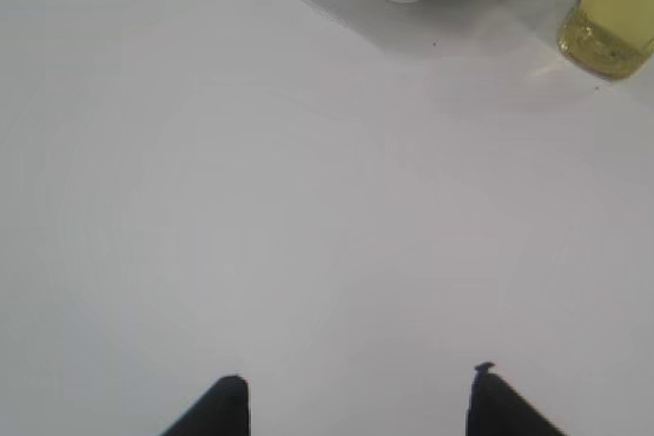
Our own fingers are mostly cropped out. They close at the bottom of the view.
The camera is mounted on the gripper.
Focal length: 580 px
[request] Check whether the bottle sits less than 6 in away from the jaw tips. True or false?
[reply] false
